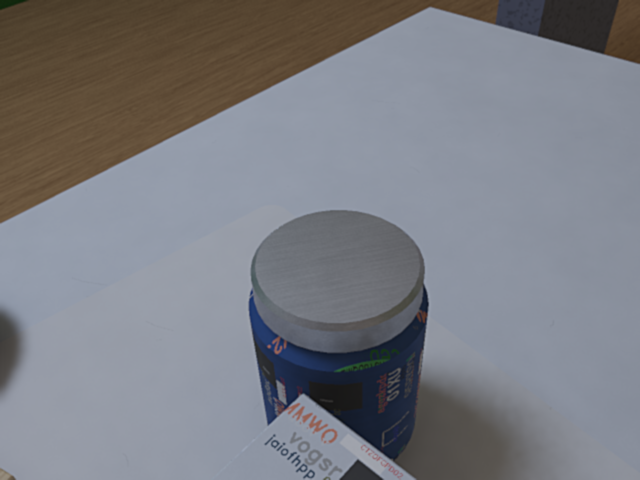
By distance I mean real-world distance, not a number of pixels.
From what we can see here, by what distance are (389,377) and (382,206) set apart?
0.673ft

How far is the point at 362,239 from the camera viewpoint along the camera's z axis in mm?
233

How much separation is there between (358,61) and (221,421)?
398 mm

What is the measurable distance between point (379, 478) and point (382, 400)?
0.142 feet

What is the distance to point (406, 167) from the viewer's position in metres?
0.447

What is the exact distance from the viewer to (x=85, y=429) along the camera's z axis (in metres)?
0.291

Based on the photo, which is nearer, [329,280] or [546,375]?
[329,280]

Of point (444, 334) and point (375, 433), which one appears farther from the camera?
point (444, 334)

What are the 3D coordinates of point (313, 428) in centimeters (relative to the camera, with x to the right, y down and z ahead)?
(-0.2, 6.3, 20.3)

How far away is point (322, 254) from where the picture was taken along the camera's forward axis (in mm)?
228

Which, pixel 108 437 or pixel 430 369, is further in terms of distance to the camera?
pixel 430 369

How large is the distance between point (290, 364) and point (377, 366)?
31mm

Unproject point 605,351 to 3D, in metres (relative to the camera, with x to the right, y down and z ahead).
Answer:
(0.148, 0.058, 0.315)

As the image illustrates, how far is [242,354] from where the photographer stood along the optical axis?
32.2 cm

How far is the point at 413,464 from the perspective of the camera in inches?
10.71

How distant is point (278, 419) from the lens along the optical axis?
20.6 cm

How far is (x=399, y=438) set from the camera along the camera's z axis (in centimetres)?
25.8

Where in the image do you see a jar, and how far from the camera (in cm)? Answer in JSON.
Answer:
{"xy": [342, 322], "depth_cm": 20.2}
